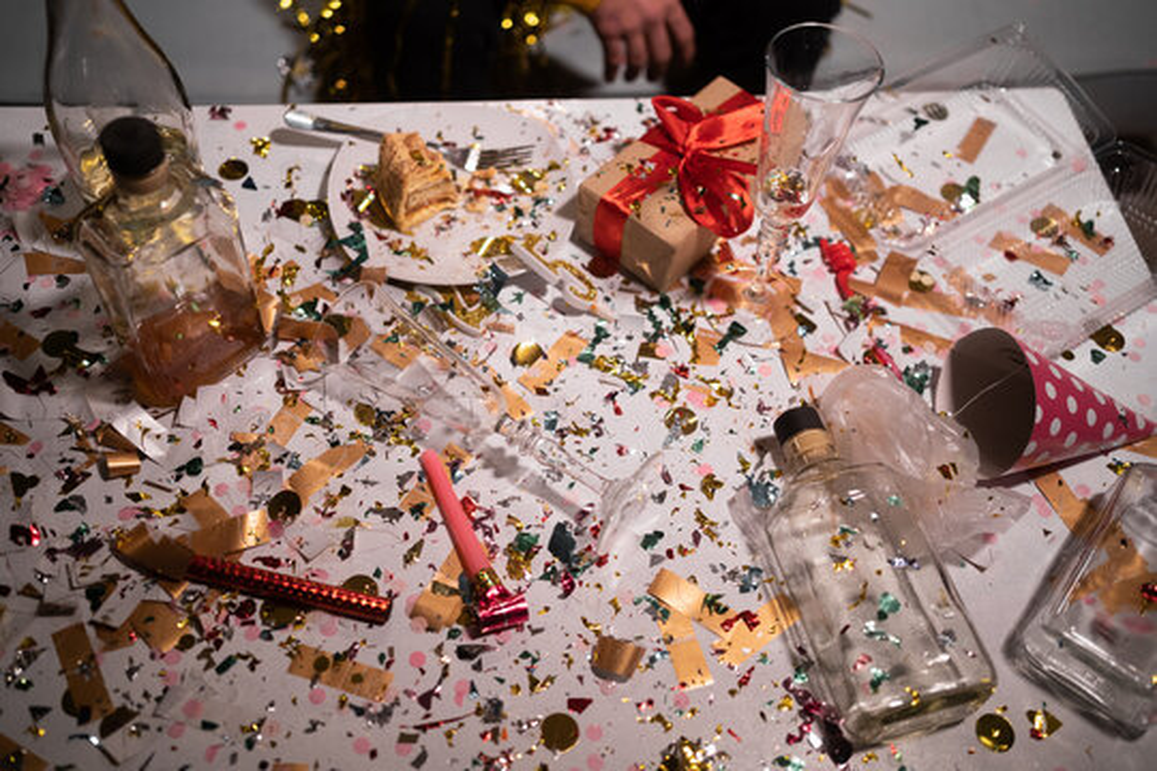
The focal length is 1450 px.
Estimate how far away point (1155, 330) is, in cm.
96.5
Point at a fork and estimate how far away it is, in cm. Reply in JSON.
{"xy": [446, 150], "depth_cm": 99.3}
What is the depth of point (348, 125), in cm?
99.2
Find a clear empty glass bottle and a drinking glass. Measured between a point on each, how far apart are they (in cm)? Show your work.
Clear empty glass bottle: at (868, 596), depth ≈ 80.8 cm
Drinking glass: at (448, 399), depth ≈ 88.2 cm
Difference across the image ≈ 26.5 cm
Depth difference = 88.2 − 80.8 = 7.4 cm
Distance = √(difference across the image² + depth difference²) = √(26.5² + 7.4²) = 27.5 cm
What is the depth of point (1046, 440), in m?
0.86
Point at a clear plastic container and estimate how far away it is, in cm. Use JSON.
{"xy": [945, 121], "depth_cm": 106.2}
